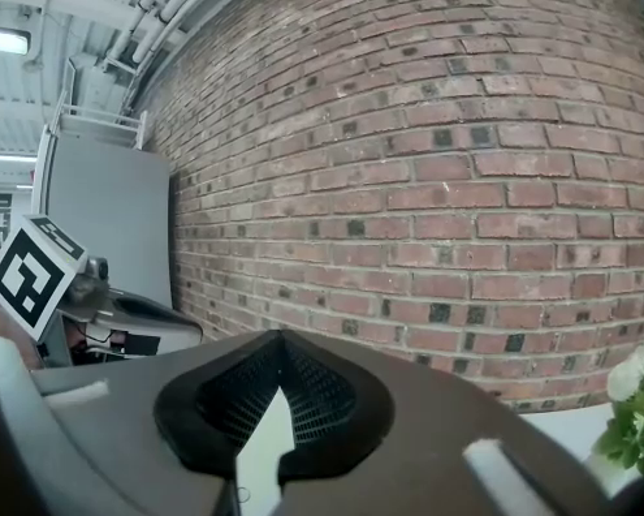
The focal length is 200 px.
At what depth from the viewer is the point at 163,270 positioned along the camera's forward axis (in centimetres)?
68.7

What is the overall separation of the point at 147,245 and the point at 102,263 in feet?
2.297

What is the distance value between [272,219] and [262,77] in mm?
502

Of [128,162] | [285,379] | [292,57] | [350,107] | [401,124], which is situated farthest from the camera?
[128,162]

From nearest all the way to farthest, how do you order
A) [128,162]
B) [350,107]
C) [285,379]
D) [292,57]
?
[285,379], [350,107], [292,57], [128,162]

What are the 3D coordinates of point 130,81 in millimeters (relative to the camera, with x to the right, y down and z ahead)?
(-1554, -1498, 772)

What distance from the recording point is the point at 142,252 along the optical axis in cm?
59.1

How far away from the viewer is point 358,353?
83 mm

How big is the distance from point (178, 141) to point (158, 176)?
266 mm

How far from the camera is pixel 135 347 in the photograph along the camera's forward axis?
113 mm

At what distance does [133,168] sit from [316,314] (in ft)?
2.861

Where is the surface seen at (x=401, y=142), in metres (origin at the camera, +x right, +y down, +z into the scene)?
(0.176, -0.237, 0.372)

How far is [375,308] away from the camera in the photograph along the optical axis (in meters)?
0.441

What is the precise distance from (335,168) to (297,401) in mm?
451

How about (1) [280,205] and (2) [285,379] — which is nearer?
(2) [285,379]

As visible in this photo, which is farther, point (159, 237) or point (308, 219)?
point (159, 237)

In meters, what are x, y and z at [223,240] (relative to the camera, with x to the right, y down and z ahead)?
(-0.344, -0.058, 0.626)

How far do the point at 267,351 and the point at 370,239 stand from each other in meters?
0.376

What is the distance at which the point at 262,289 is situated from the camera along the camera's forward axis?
1.877ft

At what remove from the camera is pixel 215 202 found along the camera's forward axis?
0.627m

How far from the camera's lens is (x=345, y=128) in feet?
1.354

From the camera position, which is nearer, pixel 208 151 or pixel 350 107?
pixel 350 107

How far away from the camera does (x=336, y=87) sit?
0.402m
